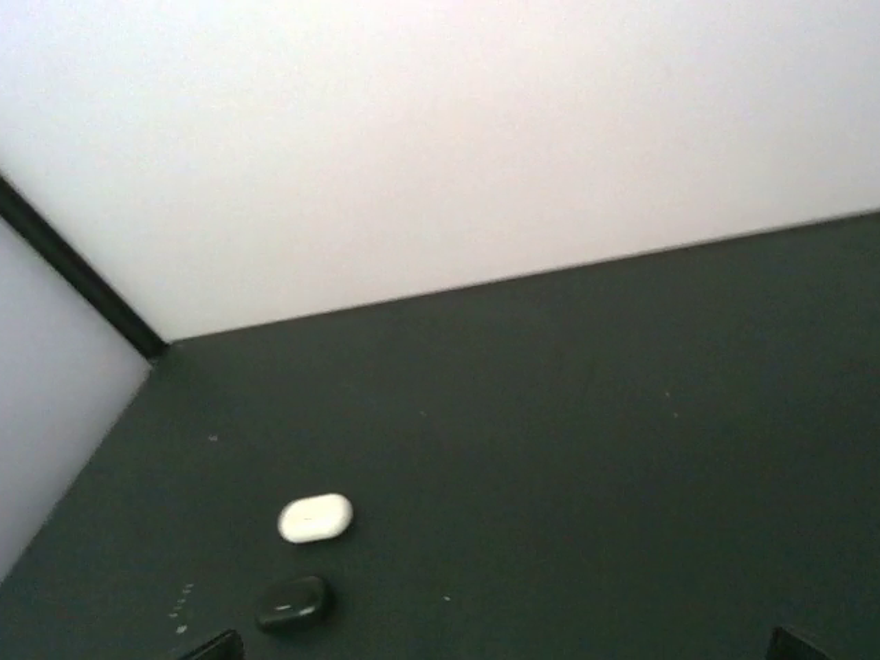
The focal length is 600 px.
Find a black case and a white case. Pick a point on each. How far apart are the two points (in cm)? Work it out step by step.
Black case: pixel (292, 602), depth ~ 47.5 cm
White case: pixel (316, 519), depth ~ 51.9 cm
Gap in the image plane ~ 5.4 cm
Depth gap = 51.9 - 47.5 = 4.4 cm
Distance = sqrt(gap in the image plane**2 + depth gap**2) = sqrt(5.4**2 + 4.4**2) = 7.0 cm
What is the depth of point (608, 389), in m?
0.545
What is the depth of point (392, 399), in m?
0.631
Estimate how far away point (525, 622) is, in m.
0.418
